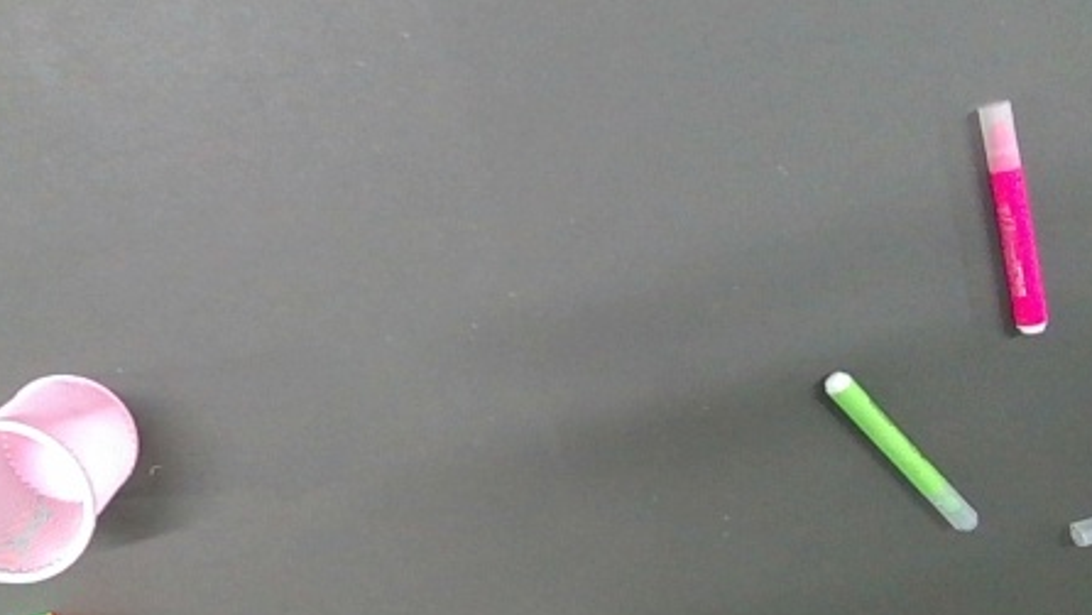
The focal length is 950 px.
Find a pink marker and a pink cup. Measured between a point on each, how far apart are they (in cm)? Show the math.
Pink marker: at (1012, 197), depth ≈ 51.3 cm
Pink cup: at (15, 486), depth ≈ 54.9 cm
Difference across the image ≈ 58.0 cm
Depth difference = 54.9 − 51.3 = 3.6 cm
Straight-line distance = √(difference across the image² + depth difference²) = √(58.0² + 3.6²) = 58.1 cm
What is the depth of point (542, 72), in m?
0.507
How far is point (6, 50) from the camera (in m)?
0.509
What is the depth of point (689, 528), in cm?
58.4
